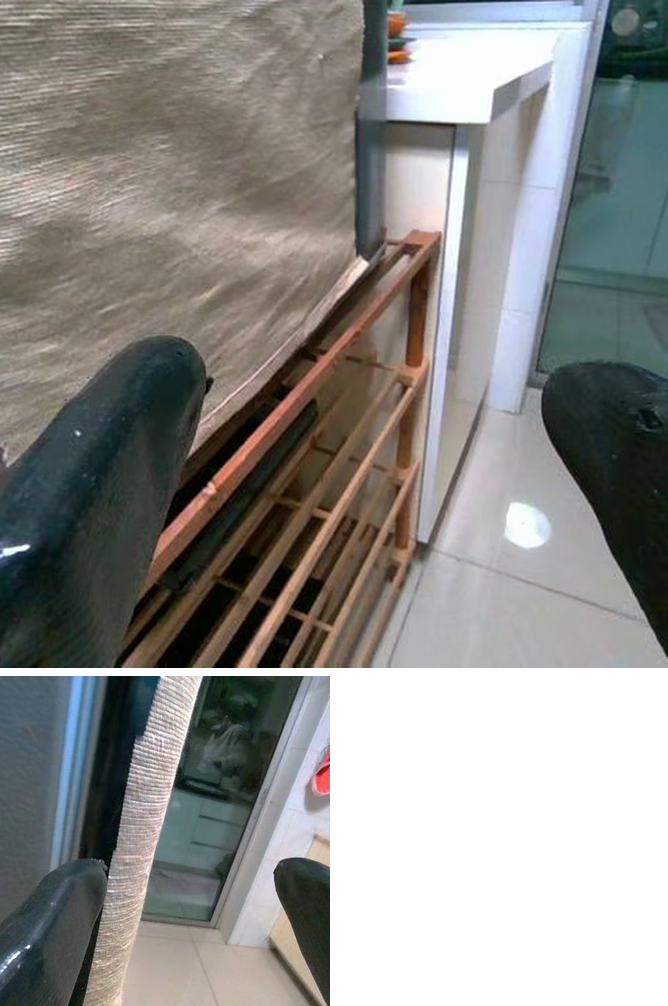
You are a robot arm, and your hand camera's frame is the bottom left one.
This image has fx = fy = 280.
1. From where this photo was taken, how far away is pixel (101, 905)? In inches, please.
4
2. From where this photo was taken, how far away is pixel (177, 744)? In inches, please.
4
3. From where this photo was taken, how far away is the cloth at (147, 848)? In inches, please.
5
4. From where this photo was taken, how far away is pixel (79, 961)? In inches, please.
3
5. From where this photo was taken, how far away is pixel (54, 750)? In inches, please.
4
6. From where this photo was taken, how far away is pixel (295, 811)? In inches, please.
44
